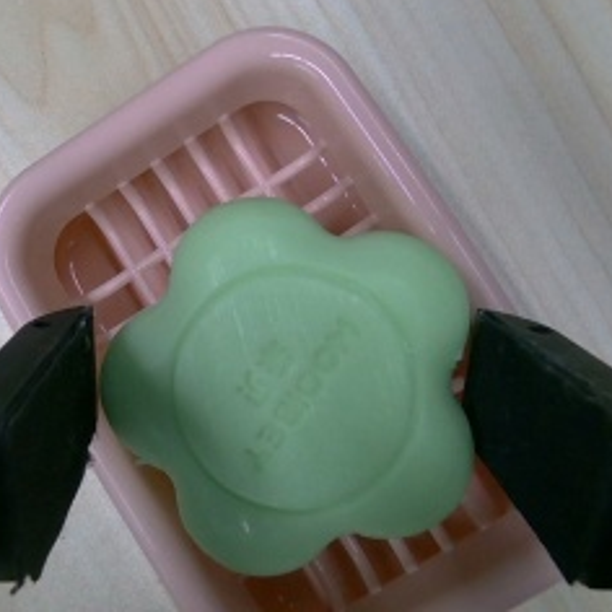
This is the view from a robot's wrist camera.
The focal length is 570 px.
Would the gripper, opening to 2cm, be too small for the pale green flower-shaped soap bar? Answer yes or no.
Yes.
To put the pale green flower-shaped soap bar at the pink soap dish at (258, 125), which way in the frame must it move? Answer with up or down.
up
